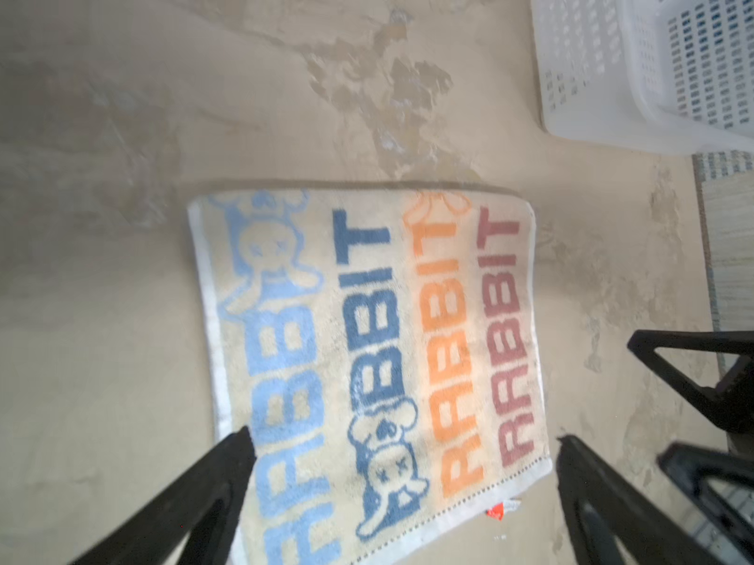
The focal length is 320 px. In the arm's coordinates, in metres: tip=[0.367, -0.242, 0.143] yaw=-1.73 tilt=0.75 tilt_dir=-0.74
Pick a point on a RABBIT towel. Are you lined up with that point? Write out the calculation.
RABBIT towel: pixel (374, 352)
Spot straight below the gripper: (312, 383)
Gap right in the image ≈ 0.043 m
Gap up in the image ≈ 0.016 m
Image right, in the arm's axes = (cos(yaw), sin(yaw)) = (cos(-1.73), sin(-1.73)) = (-0.159, -0.987)
Image up, in the arm's axes = (-sin(yaw), cos(yaw)) = (0.987, -0.159)
Move = gap right × image right + gap up × image up = 0.043 × (-0.159, -0.987) + 0.016 × (0.987, -0.159) = (0.009, -0.045) m
Target = tip + move = (0.367, -0.242) + (0.009, -0.045) = (0.376, -0.287) m
Distance to move = √(0.009² + (-0.045)²) = 0.046 m
Lined up (within 0.02 m)? 0.046 ≥ 0.02, so no
